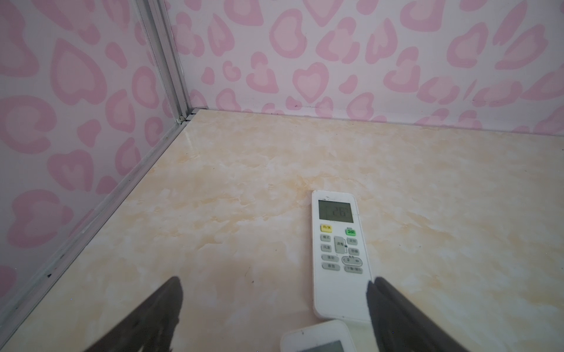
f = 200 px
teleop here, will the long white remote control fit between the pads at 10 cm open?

yes

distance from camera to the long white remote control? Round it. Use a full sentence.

From the viewpoint of this photo, the long white remote control is 18 cm away.

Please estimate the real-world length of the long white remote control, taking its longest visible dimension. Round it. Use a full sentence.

Measured along its longest side, the long white remote control is about 13 cm.

